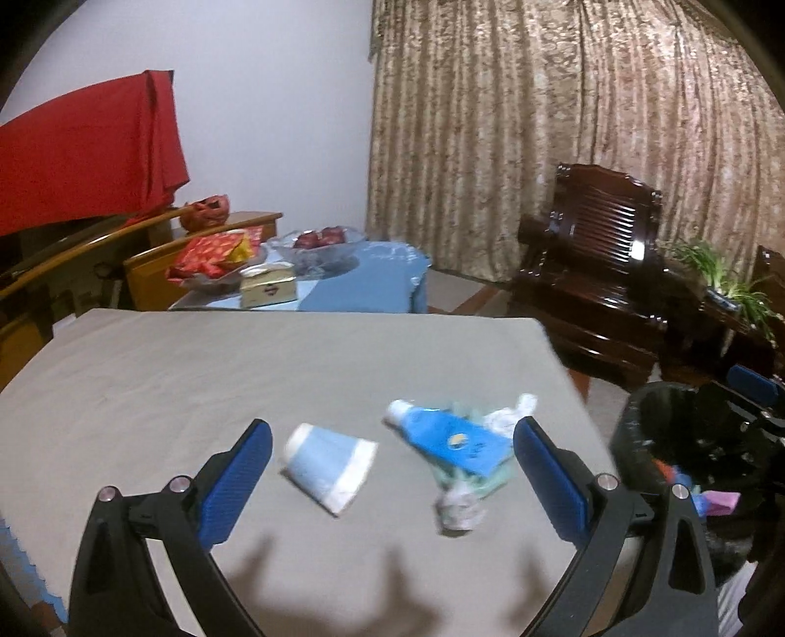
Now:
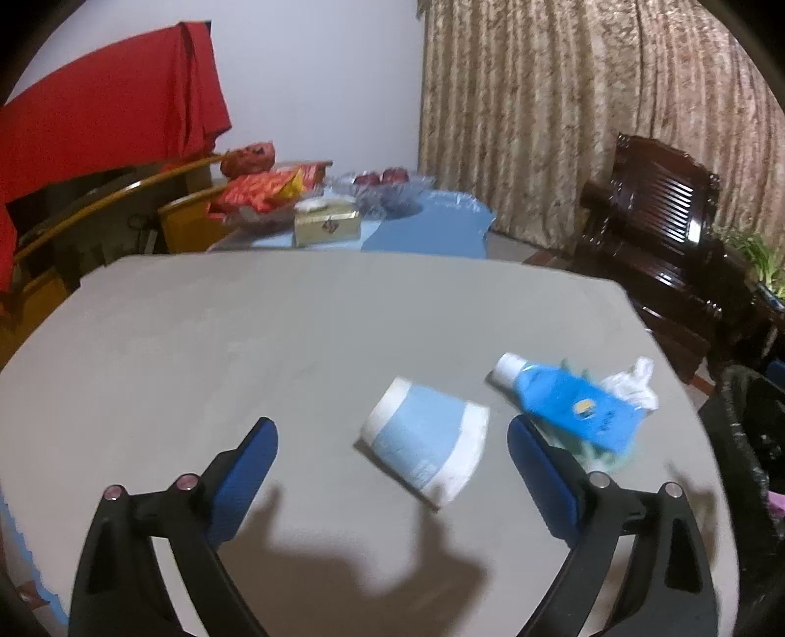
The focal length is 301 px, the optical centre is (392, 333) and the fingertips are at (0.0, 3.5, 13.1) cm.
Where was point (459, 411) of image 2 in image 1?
[352, 446]
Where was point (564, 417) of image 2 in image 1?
[440, 448]
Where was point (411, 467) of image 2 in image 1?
[313, 485]
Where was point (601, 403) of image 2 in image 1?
[473, 436]
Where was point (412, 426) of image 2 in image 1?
[314, 456]
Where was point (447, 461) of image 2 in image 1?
[339, 481]
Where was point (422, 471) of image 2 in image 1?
[321, 487]
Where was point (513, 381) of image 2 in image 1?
[400, 421]
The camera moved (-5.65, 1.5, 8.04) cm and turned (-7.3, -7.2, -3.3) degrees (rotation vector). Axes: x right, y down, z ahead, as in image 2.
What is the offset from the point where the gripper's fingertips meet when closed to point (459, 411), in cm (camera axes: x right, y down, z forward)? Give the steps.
Same point in image 1: (352, 446)
Lens distortion: too large to triangulate
Estimated depth ≈ 19.9 cm
Right of the camera ≈ 4.6 cm
Down from the camera ≈ 5.4 cm
From the fingertips = (right, down, depth) − fingertips = (4.6, 5.4, 19.9) − (0.0, 3.5, 13.1) = (4.6, 1.9, 6.8) cm
Is that point where the fingertips would close? no
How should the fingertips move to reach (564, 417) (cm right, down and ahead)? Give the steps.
Same point in image 1: (440, 448)
Lens distortion: too large to triangulate
Estimated depth ≈ 19.9 cm
Right of the camera ≈ 13.3 cm
Down from the camera ≈ 6.5 cm
From the fingertips = (right, down, depth) − fingertips = (13.3, 6.5, 19.9) − (0.0, 3.5, 13.1) = (13.3, 3.0, 6.8) cm
Is that point where the fingertips would close? no
